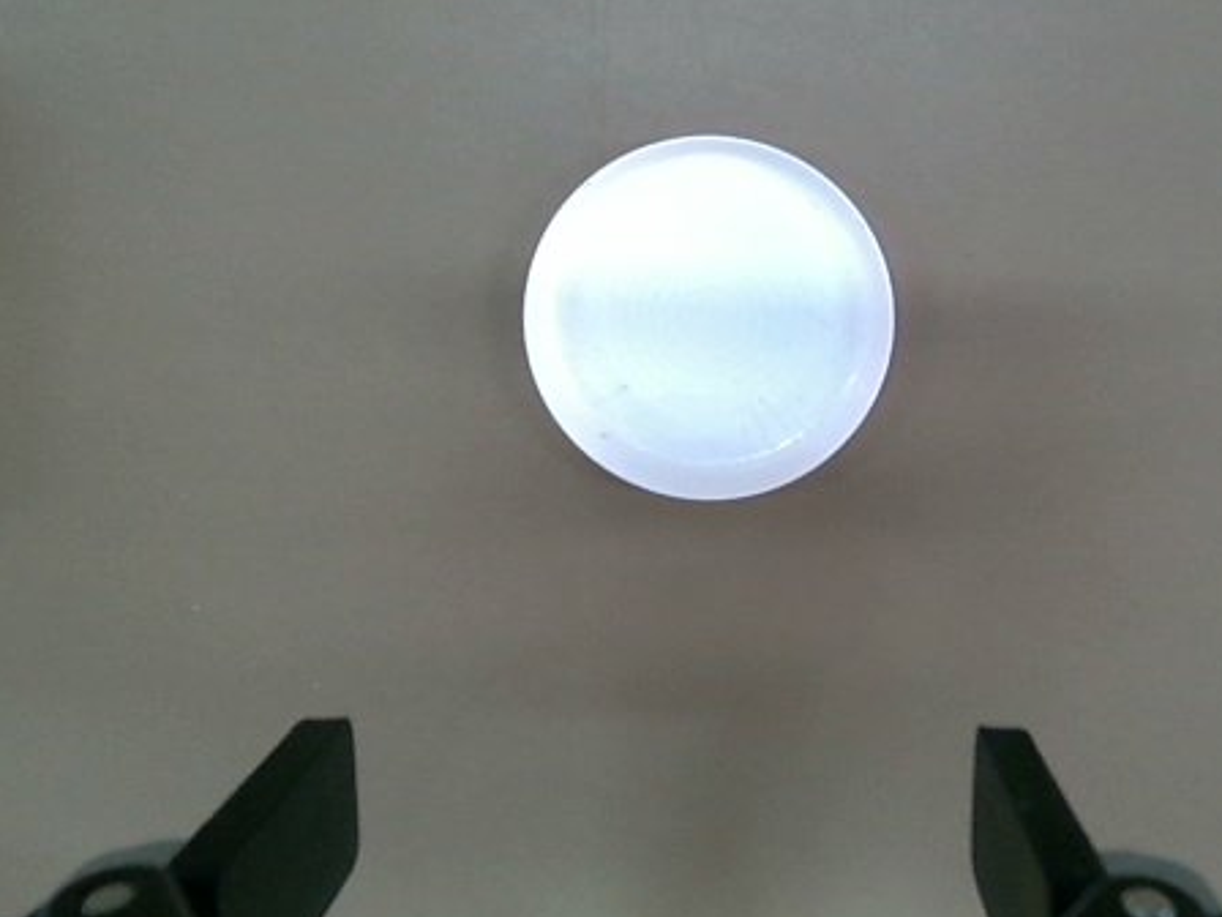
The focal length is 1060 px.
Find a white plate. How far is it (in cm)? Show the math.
Pixel: (710, 296)
Edge pixels: (525, 317), (893, 317)
Size in pixels = 893 - 525 = 368 px
Real size ≈ 18.5 cm
Distance from the camera = focal length × real size / size in pixels = 1060 × 18.5 / 368 = 53.3 cm
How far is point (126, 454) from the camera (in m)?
0.56
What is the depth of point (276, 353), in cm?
54.9
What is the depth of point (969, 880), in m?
0.62
